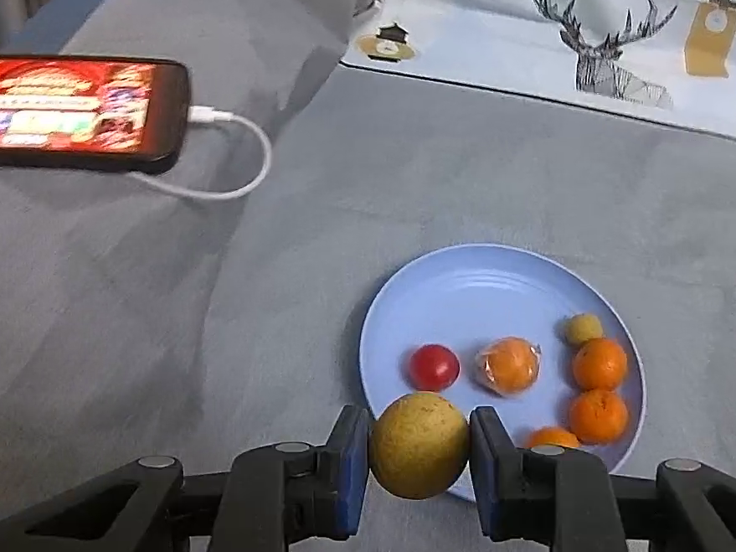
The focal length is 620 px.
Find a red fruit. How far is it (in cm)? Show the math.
Location: (432, 369)
Edges: (408, 367), (459, 367)
Span in the image = 459 − 408 = 51 px
Real span ≈ 3.3 cm
Depth = focal length × real span ÷ span in the image = 620 × 3.3 ÷ 51 = 40.1 cm
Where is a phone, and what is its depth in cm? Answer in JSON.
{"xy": [4, 109], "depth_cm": 26.0}
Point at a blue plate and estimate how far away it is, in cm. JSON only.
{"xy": [460, 297], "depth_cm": 44.7}
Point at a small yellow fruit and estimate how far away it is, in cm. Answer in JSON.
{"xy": [581, 328], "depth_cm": 43.4}
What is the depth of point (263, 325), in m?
0.40
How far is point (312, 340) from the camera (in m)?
0.40
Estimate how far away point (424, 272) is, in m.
0.44
